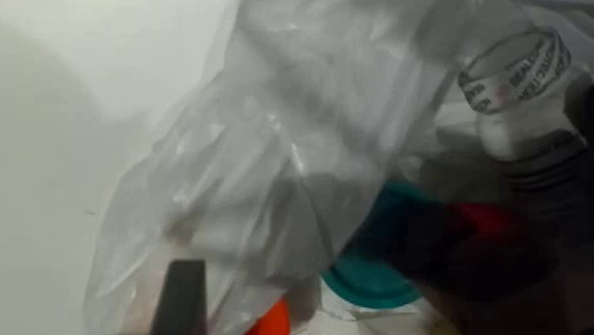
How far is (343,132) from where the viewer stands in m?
0.245

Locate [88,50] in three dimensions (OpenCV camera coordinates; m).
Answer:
(-0.087, -0.049, 0.313)

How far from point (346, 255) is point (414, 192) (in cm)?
3.5

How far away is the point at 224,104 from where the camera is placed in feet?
0.917

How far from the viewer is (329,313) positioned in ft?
1.107

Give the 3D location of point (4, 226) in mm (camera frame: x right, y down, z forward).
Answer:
(-132, 27, 336)

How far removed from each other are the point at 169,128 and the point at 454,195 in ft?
0.408

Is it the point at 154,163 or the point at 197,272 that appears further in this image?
the point at 154,163

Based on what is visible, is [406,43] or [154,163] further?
[154,163]

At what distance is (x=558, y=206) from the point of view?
0.933 feet

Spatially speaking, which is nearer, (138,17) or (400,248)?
(400,248)

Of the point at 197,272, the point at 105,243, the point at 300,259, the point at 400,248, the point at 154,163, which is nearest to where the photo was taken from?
the point at 197,272

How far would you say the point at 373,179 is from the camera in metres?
0.244

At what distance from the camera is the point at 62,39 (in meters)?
0.312

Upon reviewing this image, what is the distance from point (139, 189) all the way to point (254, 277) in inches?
3.33

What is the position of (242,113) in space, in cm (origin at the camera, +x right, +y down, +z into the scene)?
(-1.9, -1.9, 26.7)

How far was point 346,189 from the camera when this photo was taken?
9.58 inches

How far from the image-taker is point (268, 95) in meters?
0.253

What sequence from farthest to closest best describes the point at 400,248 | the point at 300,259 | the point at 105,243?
the point at 105,243
the point at 400,248
the point at 300,259

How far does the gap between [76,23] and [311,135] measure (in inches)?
4.92

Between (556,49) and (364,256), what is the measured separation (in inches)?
4.02

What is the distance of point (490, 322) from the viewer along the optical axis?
24.4cm

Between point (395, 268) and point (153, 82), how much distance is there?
0.126 meters
